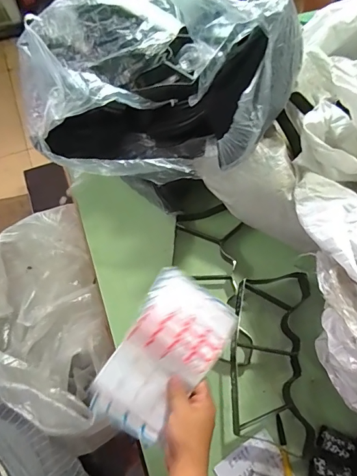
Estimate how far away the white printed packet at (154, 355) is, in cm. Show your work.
Endpoints: (205, 289), (120, 429)
Real size ≈ 23.3 cm
Apparent size = √((205 − 120)² + (429 − 289)²) = 164 px
Focal length ≈ 380 px
Depth = focal length × real size ÷ apparent size = 380 × 23.3 ÷ 164 = 54.0 cm
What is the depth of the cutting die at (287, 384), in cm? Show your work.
Endpoints: (297, 272), (303, 458)
Real size ≈ 31.6 cm
Apparent size = √((303 − 297)² + (458 − 272)²) = 186 px
Depth = focal length × real size ÷ apparent size = 380 × 31.6 ÷ 186 = 64.6 cm
